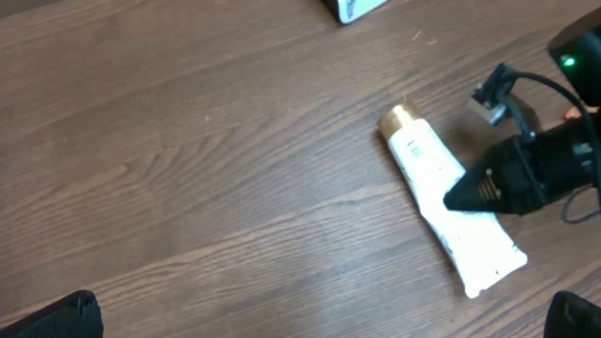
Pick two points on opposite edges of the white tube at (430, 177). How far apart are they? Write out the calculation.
Actual size ≈ 21.5 cm
Opposite edges: (388, 113), (499, 280)
Size in pixels = √((499 − 388)² + (280 − 113)²) = 201 px
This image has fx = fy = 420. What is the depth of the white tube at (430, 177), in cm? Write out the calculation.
Depth = focal length × actual size ÷ size in pixels = 420 × 21.5 ÷ 201 = 44.9 cm
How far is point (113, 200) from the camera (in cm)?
48.8
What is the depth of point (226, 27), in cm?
55.1
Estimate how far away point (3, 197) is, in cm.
49.0
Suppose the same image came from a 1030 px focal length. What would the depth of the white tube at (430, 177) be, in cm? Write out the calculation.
Depth = focal length × actual size ÷ size in pixels = 1030 × 21.5 ÷ 201 = 110.2 cm
